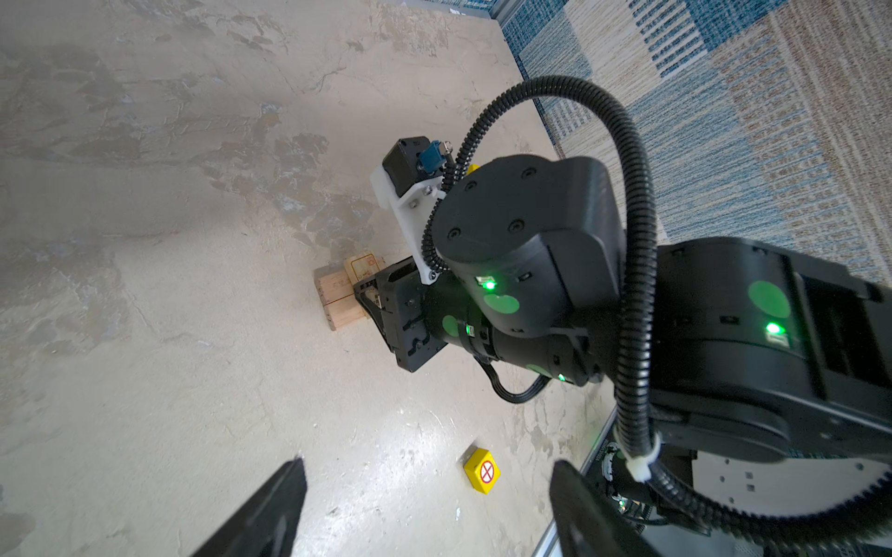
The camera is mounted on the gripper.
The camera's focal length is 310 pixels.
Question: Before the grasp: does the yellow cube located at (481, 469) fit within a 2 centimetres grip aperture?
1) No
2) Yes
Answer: 1

